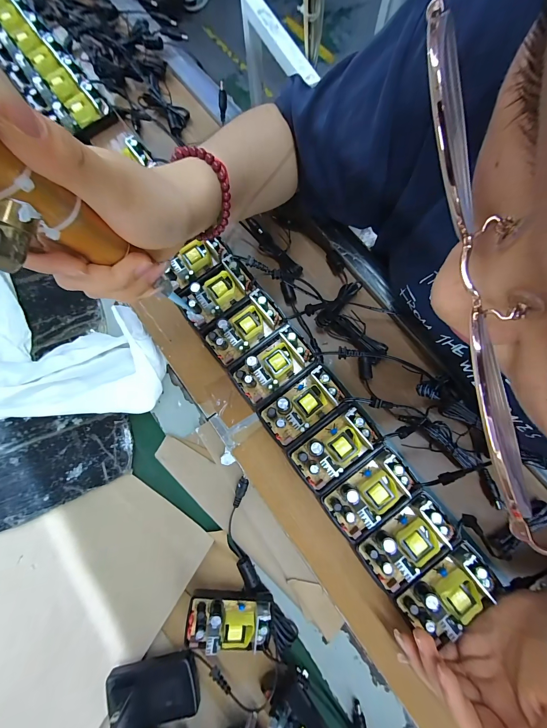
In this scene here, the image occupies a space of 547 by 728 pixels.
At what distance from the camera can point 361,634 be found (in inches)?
9.39

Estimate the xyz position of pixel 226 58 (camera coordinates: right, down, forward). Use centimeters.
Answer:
(-23.5, -154.2, 140.8)

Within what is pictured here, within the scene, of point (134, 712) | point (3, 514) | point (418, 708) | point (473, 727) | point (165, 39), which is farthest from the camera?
point (165, 39)

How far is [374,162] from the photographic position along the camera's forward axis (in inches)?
8.86

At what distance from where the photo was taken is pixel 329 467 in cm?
24.2

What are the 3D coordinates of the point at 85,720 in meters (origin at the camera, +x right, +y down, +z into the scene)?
(-0.180, 0.342, 0.268)

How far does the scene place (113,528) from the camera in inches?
12.25

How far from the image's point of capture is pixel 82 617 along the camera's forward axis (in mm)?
290

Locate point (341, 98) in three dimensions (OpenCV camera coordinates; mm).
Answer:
(56, -217, 229)

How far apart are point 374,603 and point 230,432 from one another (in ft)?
0.634

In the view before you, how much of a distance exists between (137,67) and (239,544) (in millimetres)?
651

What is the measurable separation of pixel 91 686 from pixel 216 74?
2.058 meters

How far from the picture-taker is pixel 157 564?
300 mm

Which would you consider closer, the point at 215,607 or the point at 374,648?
the point at 374,648

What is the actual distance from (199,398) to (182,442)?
0.073m

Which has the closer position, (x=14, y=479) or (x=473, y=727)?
(x=473, y=727)

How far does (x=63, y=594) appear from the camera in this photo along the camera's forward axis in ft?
0.970

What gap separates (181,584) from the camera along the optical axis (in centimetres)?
29.3

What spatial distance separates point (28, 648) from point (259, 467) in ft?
1.000

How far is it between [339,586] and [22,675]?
0.335 meters

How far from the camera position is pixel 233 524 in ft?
0.975

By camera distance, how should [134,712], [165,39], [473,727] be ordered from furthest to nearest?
[165,39] > [134,712] > [473,727]
